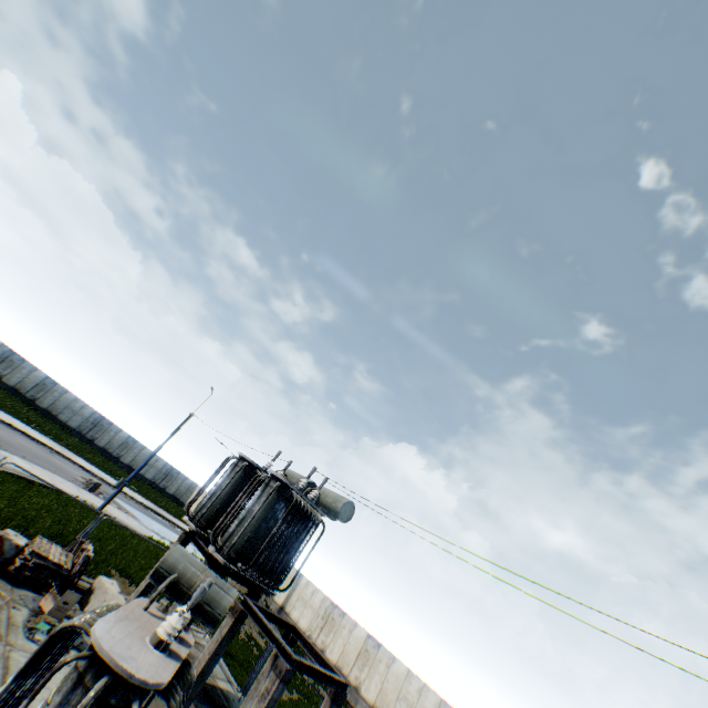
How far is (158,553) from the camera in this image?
66.7ft

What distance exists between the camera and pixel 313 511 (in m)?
11.8

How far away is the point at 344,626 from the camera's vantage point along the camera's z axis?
26.2m

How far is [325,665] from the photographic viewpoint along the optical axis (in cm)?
909

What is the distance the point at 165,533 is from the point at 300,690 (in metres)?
17.4

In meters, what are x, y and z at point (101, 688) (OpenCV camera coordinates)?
(-3.26, 4.32, 4.57)

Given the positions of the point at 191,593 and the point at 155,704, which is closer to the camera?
the point at 191,593

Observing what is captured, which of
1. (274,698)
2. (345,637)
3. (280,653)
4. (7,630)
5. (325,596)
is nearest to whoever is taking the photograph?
(274,698)

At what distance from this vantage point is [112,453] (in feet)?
141

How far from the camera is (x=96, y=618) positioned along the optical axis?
567 cm

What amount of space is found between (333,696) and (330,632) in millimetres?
22064

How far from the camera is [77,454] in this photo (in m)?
33.5

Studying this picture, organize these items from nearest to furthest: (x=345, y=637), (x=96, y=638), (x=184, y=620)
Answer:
(x=96, y=638) < (x=184, y=620) < (x=345, y=637)

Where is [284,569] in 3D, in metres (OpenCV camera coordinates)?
(-2.14, 6.67, 10.98)

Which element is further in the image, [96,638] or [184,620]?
[184,620]

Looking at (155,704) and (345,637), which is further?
(345,637)

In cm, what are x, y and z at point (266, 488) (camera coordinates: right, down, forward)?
(-287, 438, 1154)

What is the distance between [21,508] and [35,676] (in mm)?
12612

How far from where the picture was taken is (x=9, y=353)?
121 ft

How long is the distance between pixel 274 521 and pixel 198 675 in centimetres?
388

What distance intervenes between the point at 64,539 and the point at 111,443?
33286 millimetres

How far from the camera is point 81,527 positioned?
1684 centimetres

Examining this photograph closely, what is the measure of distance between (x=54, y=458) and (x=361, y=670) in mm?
26940
